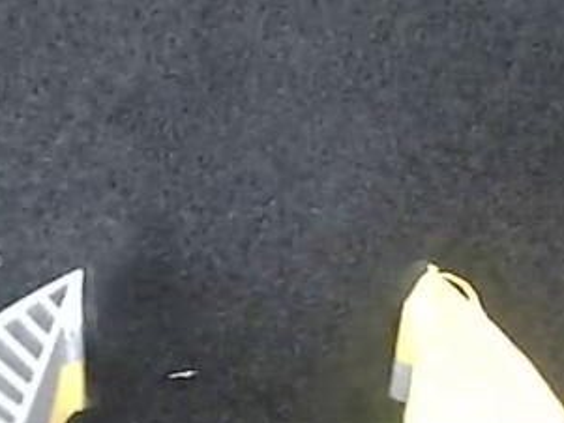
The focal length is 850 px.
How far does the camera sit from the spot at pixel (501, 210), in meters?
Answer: 0.160 m
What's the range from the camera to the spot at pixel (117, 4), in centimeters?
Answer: 14.2 cm
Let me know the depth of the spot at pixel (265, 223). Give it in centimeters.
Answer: 14.8 cm
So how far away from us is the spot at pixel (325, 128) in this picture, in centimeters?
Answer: 15.2 cm
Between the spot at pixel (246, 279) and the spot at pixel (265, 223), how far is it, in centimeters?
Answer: 1.0 cm
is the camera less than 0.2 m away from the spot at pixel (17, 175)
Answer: yes
